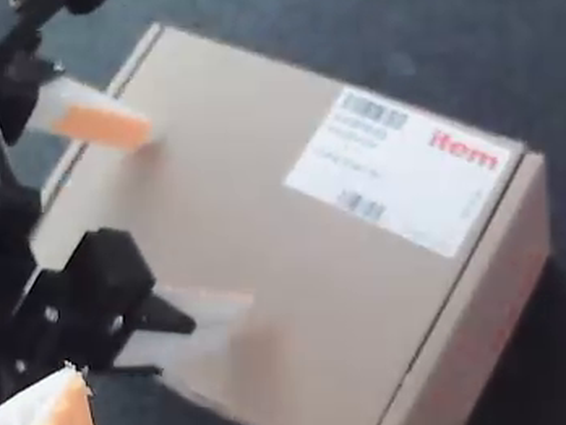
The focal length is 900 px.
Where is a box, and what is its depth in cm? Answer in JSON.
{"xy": [380, 226], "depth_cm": 30.5}
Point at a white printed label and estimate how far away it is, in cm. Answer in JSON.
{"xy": [398, 166], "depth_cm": 31.3}
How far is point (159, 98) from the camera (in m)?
0.347
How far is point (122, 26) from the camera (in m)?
0.483
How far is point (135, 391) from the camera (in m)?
0.387
